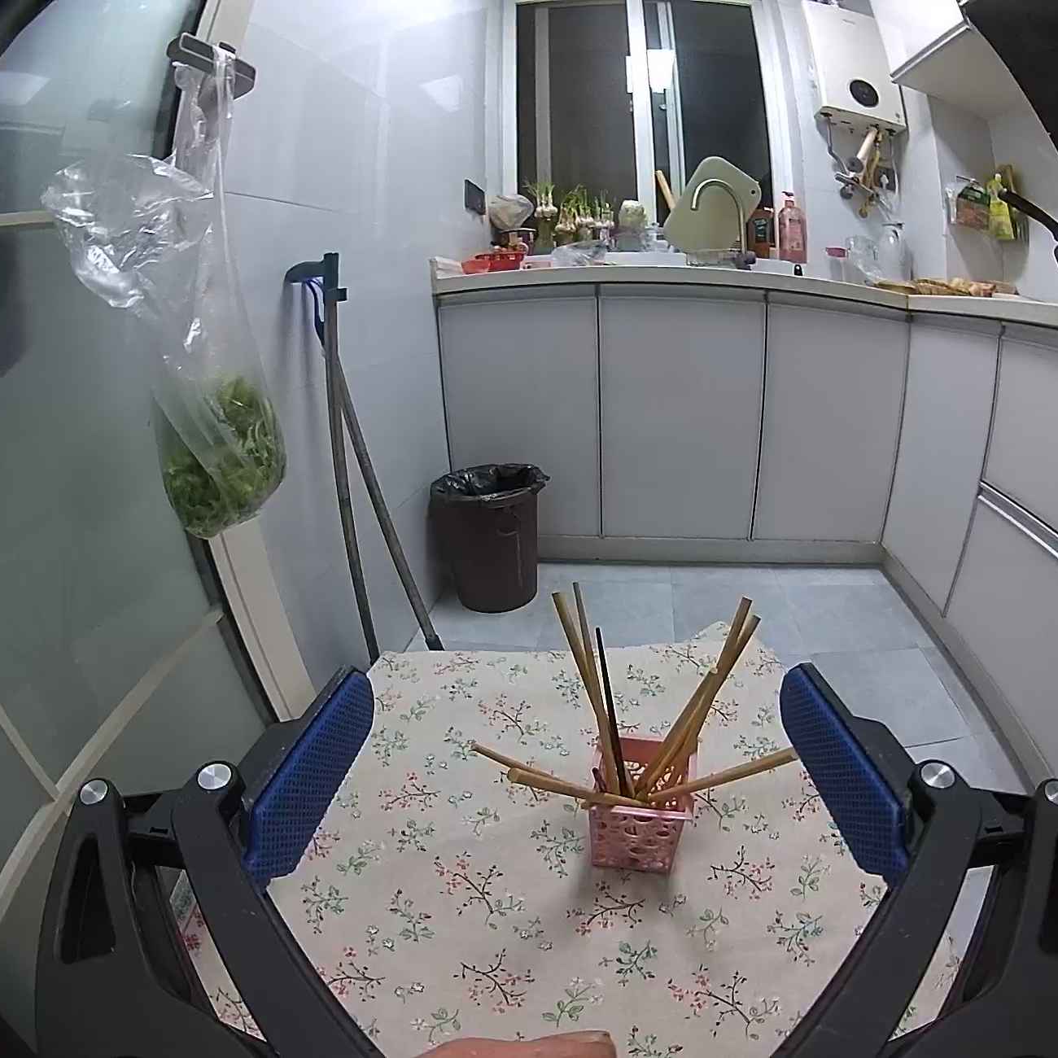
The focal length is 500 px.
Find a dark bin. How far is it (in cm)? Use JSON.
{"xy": [491, 534], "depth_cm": 109.0}
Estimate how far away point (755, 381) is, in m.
1.126
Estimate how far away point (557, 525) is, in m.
1.349
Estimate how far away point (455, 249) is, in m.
1.204
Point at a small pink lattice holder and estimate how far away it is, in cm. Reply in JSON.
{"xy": [640, 823], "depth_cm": 31.3}
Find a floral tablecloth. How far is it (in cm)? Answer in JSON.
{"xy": [465, 911], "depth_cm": 30.5}
